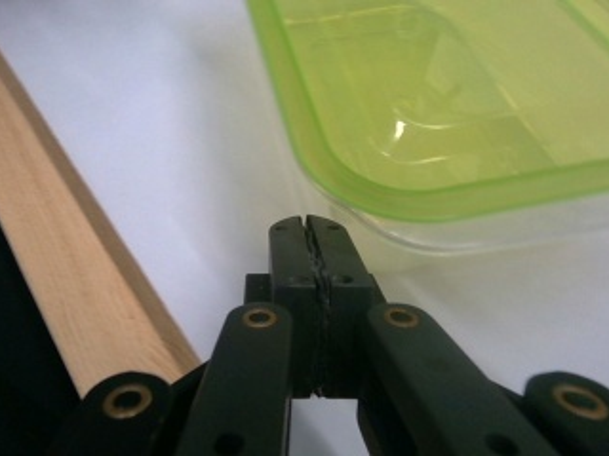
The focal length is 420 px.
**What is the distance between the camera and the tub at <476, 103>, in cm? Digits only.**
17.7

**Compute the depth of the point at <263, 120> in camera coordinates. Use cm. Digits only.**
15.8

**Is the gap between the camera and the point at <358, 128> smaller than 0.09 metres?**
no

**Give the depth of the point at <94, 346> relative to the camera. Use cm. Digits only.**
12.6

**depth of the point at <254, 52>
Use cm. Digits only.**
17.8

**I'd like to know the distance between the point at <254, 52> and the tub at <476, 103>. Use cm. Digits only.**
9.6

